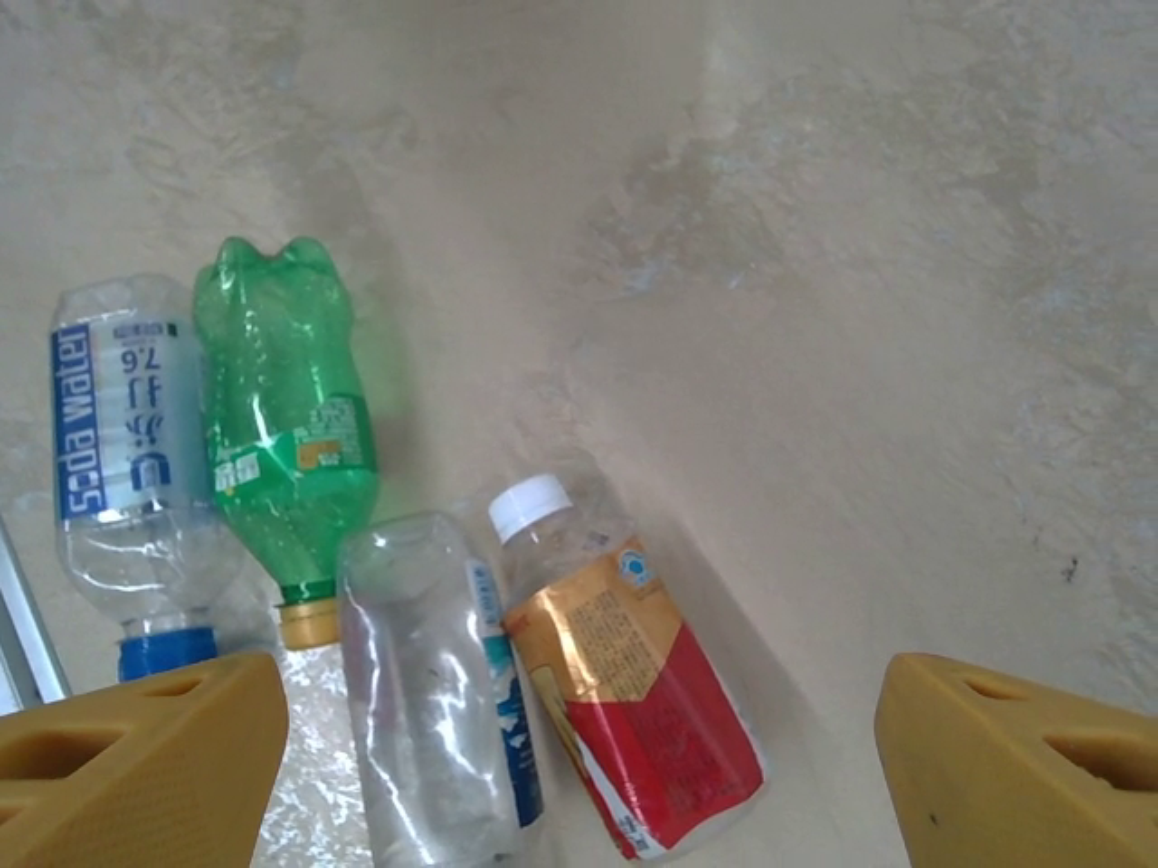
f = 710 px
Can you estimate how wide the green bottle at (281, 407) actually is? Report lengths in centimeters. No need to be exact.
6
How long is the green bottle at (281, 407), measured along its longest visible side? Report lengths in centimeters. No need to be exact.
15
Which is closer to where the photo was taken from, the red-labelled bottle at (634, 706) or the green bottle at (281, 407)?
red-labelled bottle
